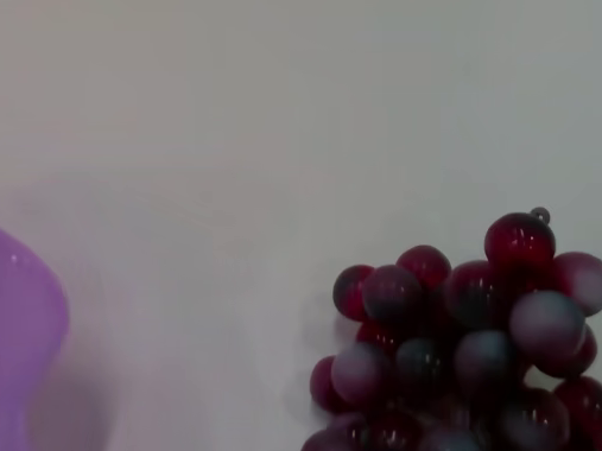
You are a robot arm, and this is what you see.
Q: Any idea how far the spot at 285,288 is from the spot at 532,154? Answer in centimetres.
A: 12.6 centimetres
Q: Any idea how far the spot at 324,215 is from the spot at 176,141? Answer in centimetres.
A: 7.6 centimetres
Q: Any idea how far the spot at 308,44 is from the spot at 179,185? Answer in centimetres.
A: 10.8 centimetres
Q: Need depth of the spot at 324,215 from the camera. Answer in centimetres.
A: 28.8 centimetres
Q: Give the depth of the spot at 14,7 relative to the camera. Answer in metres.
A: 0.374 metres
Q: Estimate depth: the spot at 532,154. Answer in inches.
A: 12.2 inches
